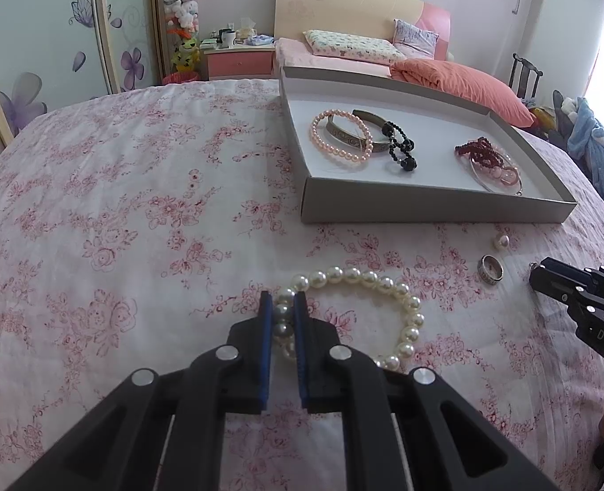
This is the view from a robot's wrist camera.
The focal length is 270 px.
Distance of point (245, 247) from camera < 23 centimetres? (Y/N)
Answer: Y
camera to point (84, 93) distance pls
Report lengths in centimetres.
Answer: Maybe 75.8 centimetres.
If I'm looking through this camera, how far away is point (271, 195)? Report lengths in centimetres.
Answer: 17.6 centimetres from the camera.
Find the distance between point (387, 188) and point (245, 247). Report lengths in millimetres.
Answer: Around 85 millimetres.
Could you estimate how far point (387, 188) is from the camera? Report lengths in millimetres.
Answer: Close to 143 millimetres.
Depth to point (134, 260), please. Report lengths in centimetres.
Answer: Roughly 13.3 centimetres.
